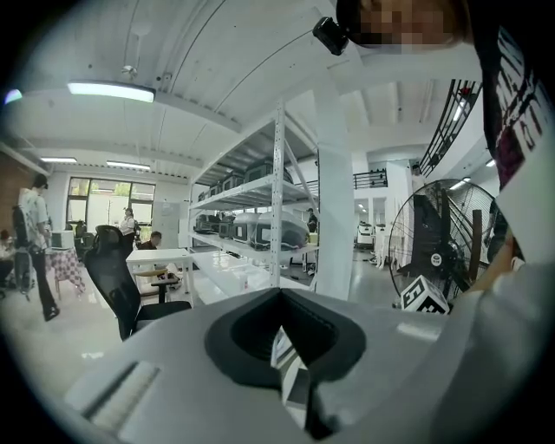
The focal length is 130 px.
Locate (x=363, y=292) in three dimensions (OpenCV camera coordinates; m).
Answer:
(1.339, 1.116, 1.693)

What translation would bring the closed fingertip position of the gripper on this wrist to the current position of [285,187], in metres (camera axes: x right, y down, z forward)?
(0.037, -0.271, 0.700)

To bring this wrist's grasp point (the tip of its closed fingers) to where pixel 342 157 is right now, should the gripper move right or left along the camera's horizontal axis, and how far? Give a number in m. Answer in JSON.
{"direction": "right", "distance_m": 0.463}

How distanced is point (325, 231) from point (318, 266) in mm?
272

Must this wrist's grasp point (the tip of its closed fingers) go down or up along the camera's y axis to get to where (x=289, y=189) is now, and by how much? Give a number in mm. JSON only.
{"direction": "up", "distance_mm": 272}

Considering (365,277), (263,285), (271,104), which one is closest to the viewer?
(263,285)

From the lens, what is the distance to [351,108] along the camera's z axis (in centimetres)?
322.0

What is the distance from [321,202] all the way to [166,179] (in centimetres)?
512.9

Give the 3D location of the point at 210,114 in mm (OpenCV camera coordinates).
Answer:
(-1022, -1605, 1491)

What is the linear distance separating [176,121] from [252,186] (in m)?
2.365

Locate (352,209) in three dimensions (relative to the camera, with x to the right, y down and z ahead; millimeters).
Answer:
(558, -95, 907)

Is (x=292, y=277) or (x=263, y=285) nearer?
(x=263, y=285)

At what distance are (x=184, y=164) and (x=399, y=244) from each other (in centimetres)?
539.0

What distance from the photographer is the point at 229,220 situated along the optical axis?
1264mm

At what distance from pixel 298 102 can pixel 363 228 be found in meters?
5.183

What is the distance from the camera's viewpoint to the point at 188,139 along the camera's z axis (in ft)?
7.020

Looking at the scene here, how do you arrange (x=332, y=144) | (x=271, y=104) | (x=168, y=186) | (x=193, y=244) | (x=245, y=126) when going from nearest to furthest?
(x=332, y=144)
(x=271, y=104)
(x=245, y=126)
(x=168, y=186)
(x=193, y=244)

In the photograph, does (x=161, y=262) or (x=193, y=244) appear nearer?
(x=161, y=262)

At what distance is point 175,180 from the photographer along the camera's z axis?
12.483 ft

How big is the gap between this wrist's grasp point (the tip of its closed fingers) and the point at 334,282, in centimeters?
93.6

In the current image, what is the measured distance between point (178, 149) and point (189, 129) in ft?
3.060

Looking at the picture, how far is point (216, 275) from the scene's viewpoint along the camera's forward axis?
1.268 metres

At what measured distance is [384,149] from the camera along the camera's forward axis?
508.6 centimetres

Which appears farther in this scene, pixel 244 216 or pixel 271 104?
pixel 271 104

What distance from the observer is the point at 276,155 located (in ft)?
2.154

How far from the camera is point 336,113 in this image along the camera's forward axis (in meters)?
0.855

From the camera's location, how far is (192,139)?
7.081 ft
